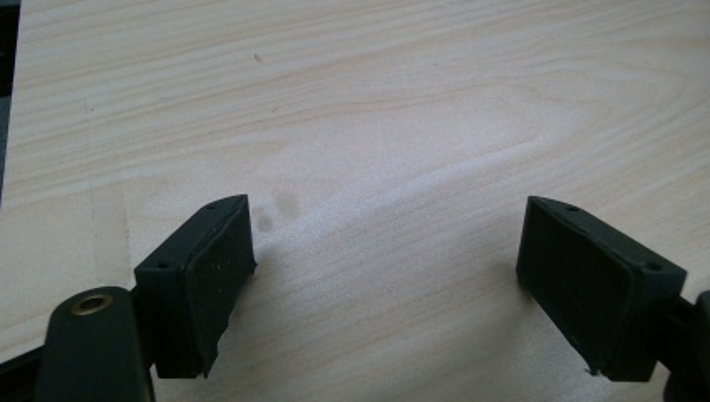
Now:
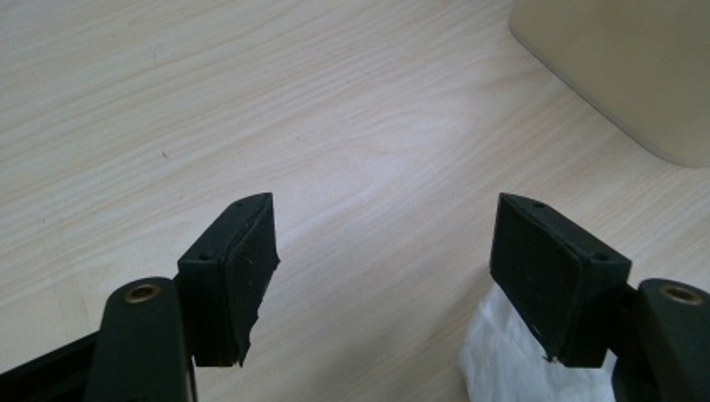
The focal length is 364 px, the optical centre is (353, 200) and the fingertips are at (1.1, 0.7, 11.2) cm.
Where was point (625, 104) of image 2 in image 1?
out of view
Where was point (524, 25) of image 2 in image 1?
out of view
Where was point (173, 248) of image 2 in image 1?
[256, 171]
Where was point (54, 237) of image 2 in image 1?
[102, 131]
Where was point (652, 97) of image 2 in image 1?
out of view
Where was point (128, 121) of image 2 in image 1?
[215, 15]
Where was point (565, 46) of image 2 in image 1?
out of view
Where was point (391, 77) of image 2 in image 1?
[560, 14]
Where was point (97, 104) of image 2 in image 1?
out of view
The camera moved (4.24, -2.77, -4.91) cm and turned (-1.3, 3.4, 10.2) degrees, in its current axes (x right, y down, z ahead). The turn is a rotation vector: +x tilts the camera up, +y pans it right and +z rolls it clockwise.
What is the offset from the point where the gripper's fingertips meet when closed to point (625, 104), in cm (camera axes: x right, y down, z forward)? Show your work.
Match in image 1: out of view, so can't triangulate
Depth ≈ 17.7 cm
Right of the camera ≈ 13.4 cm
Down from the camera ≈ -4.7 cm
From the fingertips = (right, down, depth) − fingertips = (13.4, -4.7, 17.7) − (1.1, 0.7, 11.2) = (12.3, -5.4, 6.5) cm
Is that point where the fingertips would close? no
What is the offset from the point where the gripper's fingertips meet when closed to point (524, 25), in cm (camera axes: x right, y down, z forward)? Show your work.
Match in image 1: out of view, so can't triangulate
Depth ≈ 20.7 cm
Right of the camera ≈ 9.9 cm
Down from the camera ≈ -10.0 cm
From the fingertips = (right, down, depth) − fingertips = (9.9, -10.0, 20.7) − (1.1, 0.7, 11.2) = (8.8, -10.7, 9.5) cm
Is that point where the fingertips would close? no
